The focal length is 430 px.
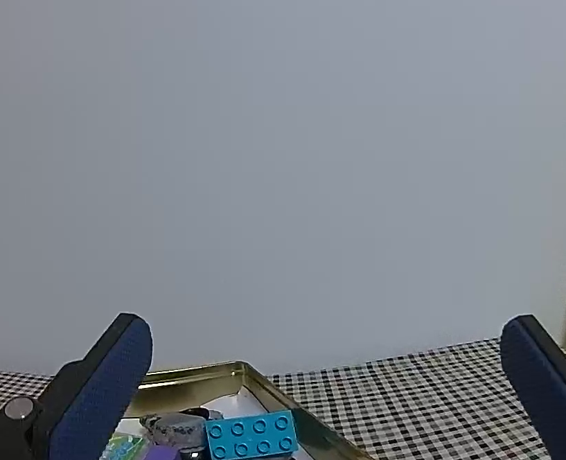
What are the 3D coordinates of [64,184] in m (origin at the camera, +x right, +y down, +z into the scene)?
(-0.255, -0.047, 0.448)

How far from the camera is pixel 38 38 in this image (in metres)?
0.428

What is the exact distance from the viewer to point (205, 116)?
1.501 feet

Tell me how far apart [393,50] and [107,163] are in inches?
14.24

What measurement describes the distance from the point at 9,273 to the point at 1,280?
1.7 cm

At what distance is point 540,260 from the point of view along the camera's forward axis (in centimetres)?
51.4

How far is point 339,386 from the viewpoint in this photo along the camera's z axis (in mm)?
431

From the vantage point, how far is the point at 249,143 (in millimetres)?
465

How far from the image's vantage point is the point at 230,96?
0.458 m

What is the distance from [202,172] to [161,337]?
0.637 ft

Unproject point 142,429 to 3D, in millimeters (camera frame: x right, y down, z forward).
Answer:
(-124, 174, 330)

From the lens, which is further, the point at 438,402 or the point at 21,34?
the point at 21,34

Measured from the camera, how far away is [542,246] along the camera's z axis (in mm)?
513

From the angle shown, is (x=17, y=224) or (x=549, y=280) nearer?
(x=17, y=224)

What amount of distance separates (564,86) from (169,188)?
1.830 feet

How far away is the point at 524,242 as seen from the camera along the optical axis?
0.509 meters

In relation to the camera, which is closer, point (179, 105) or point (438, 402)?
point (438, 402)

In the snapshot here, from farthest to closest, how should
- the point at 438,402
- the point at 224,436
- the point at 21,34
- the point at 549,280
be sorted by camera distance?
the point at 549,280 > the point at 21,34 > the point at 438,402 > the point at 224,436

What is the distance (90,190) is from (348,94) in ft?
1.039

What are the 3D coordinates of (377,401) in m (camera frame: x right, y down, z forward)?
(0.089, 0.169, 0.387)

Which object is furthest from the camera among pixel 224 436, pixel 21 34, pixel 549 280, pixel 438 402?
pixel 549 280

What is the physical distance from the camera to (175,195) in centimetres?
46.2

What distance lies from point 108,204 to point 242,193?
15.5 centimetres
